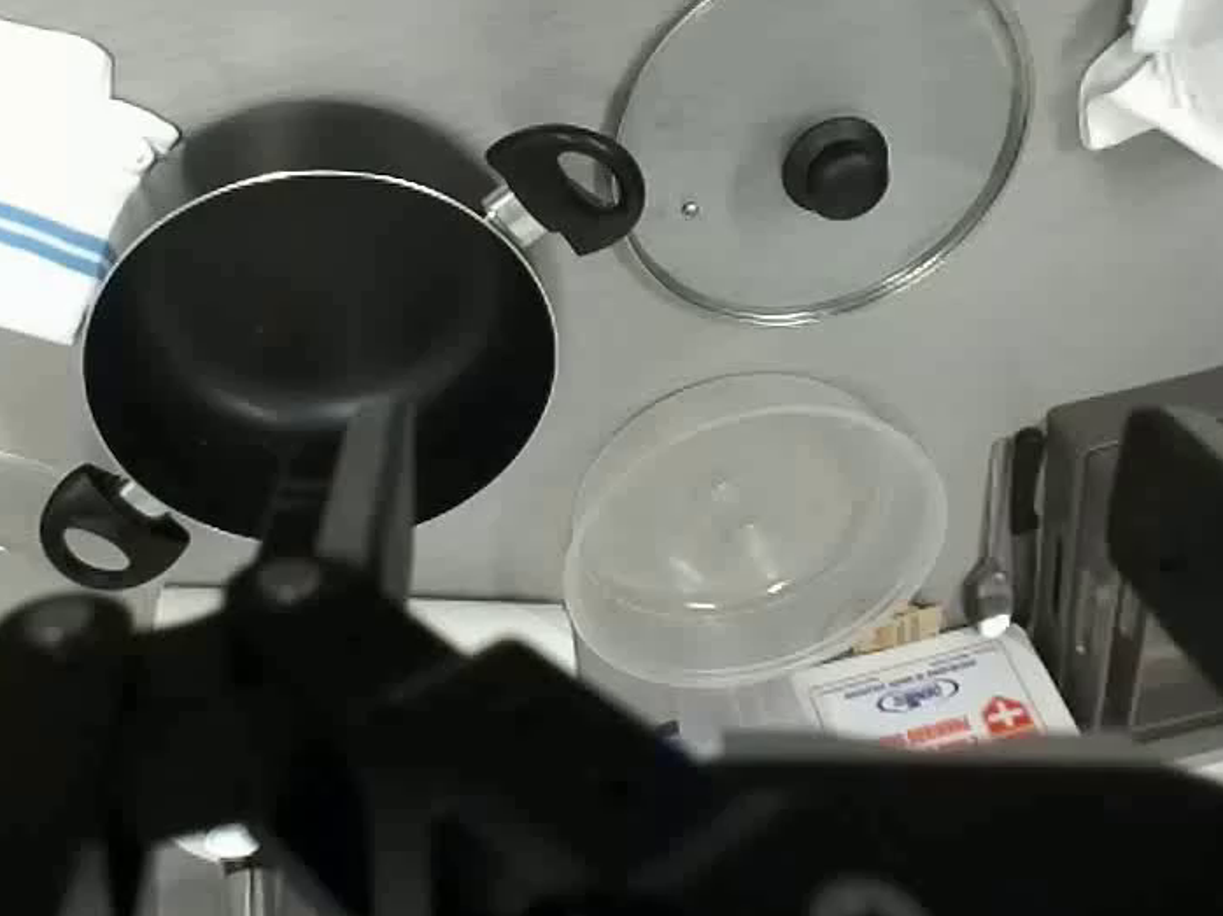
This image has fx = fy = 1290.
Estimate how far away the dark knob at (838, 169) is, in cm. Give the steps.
Physical span ≈ 5.8 cm
Edges: (784, 169), (889, 169)
Span in the image = 889 − 784 = 105 px
Distance from the camera = focal length × physical span ÷ span in the image = 1290 × 5.8 ÷ 105 = 71.3 cm
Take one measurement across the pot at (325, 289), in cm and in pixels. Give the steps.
Physical span ≈ 24.8 cm
Edges: (84, 331), (552, 379)
Span in the image = √((552 − 84)² + (379 − 331)²) = 470 px
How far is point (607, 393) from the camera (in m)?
0.831
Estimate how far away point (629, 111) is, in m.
0.717
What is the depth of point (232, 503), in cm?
72.2
